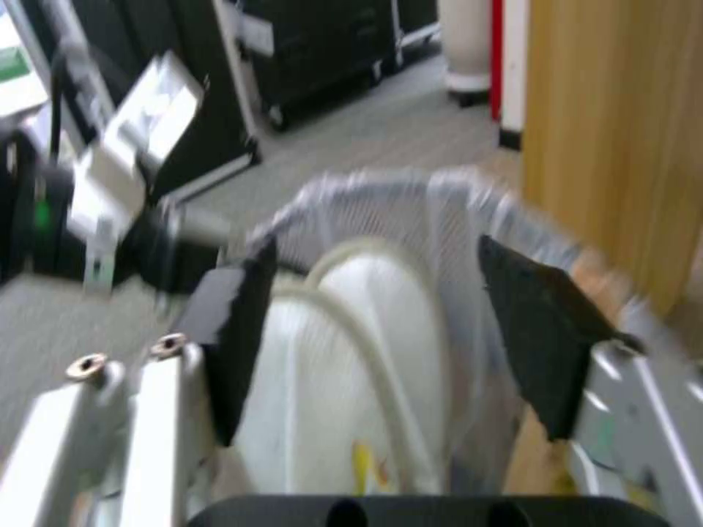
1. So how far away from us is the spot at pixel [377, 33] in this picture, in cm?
190.2 cm.
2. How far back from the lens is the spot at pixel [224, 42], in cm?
141.1 cm.
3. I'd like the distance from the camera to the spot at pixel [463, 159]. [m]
1.123 m.
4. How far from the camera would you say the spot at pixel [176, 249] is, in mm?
189 mm.
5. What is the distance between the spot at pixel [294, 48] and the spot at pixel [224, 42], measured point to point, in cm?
35.8 cm.
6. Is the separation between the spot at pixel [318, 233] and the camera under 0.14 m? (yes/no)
No.
